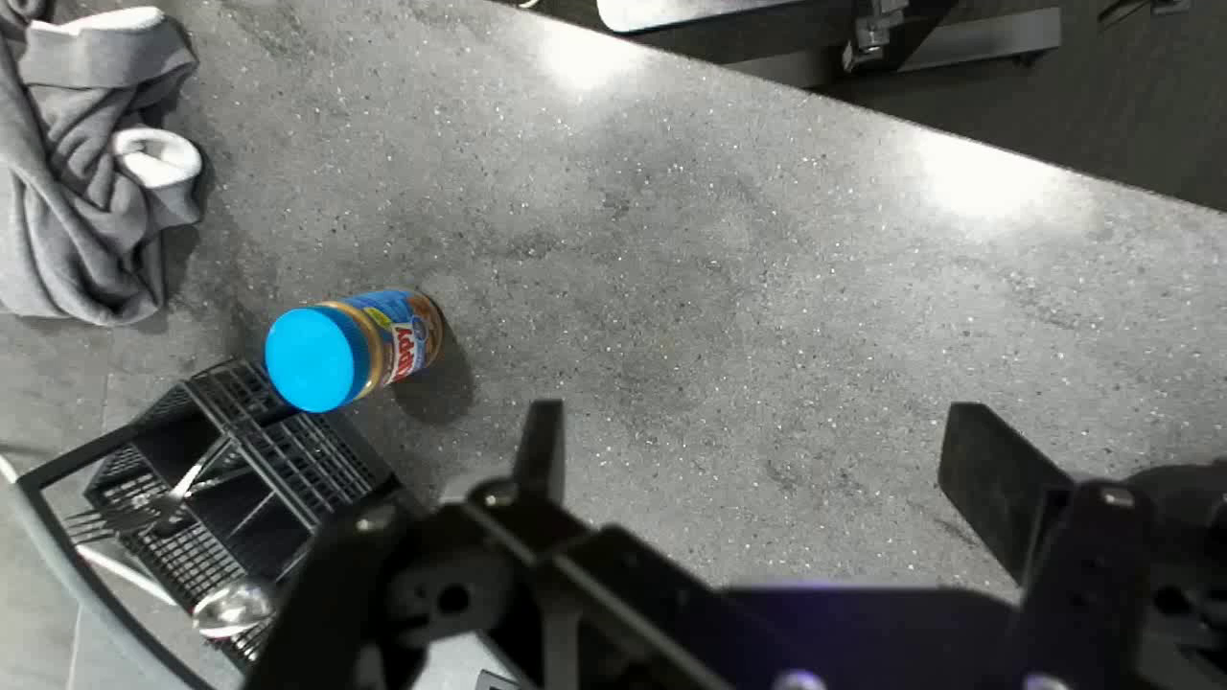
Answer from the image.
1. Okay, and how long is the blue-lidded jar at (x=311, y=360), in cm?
approximately 14.6 centimeters
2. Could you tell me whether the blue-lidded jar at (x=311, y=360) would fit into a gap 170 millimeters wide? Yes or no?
yes
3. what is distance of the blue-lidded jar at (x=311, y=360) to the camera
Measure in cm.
approximately 47.4 centimeters
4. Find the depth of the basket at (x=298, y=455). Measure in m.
approximately 0.553 meters
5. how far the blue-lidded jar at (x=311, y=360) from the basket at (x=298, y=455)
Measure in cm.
approximately 11.9 centimeters
